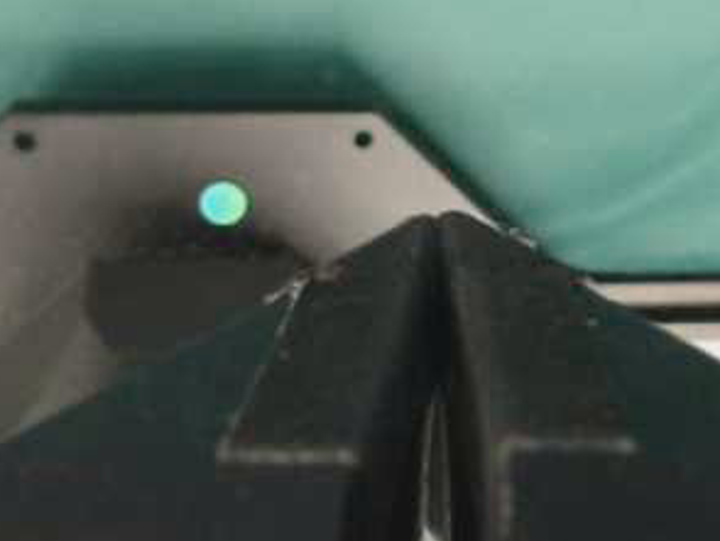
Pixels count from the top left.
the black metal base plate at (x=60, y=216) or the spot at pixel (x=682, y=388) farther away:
the black metal base plate at (x=60, y=216)
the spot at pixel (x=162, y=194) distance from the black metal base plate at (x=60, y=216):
2.0 cm
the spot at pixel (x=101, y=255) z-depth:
31.0 cm
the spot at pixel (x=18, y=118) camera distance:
29.5 cm
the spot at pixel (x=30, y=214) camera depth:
30.5 cm
